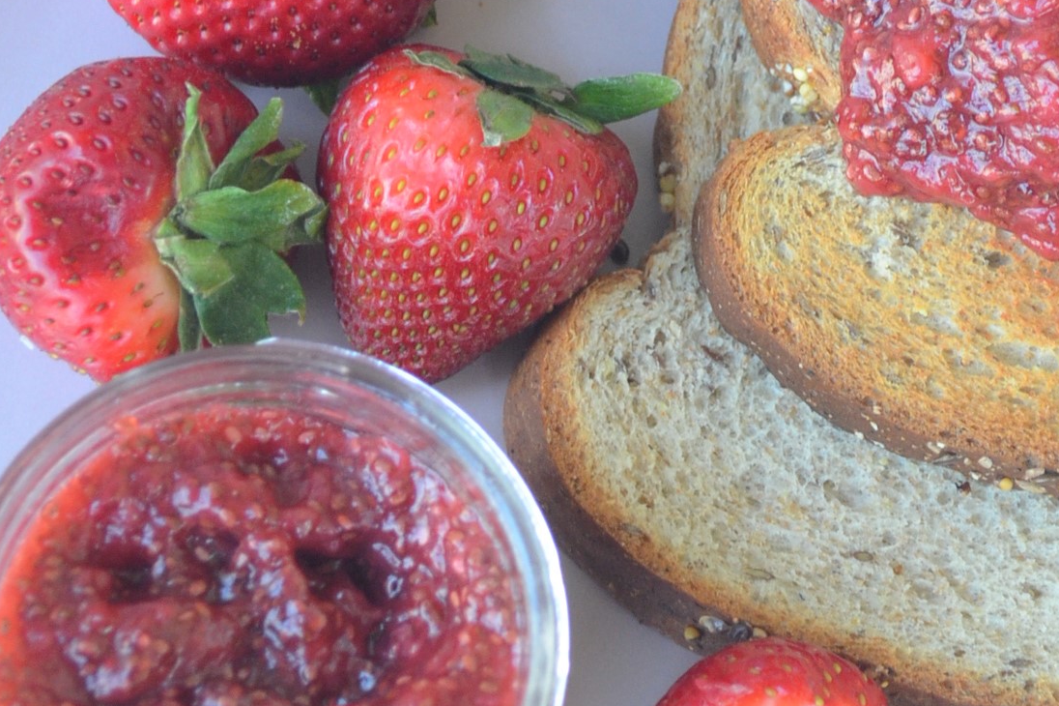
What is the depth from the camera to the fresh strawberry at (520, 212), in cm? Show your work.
Edges: (319, 190), (635, 190)
True size parallel to the image plane ~ 3.9 cm
Size in the image = 635 - 319 = 316 px
Focal length ~ 3960 px
Distance = focal length * true size / size in the image = 3960 * 3.9 / 316 = 48.9 cm
